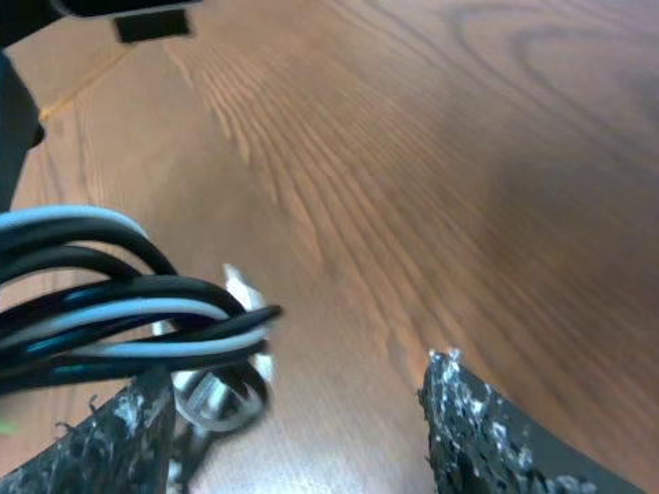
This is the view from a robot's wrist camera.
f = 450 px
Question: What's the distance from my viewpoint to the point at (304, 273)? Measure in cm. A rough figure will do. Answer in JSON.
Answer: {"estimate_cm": 34}

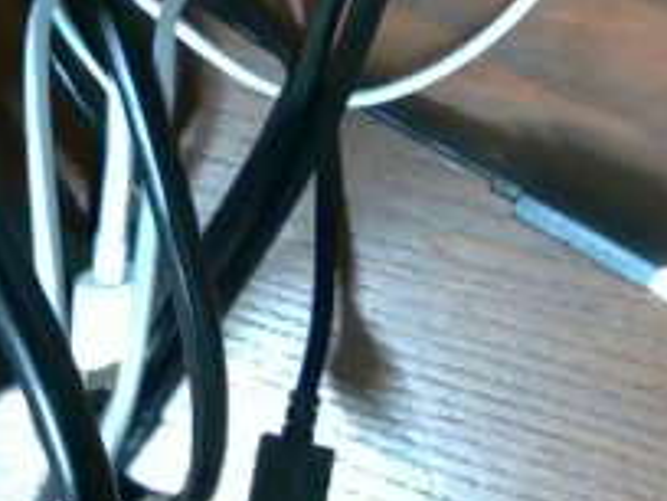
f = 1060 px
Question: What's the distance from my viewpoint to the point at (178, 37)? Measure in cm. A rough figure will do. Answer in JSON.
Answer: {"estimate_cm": 22}

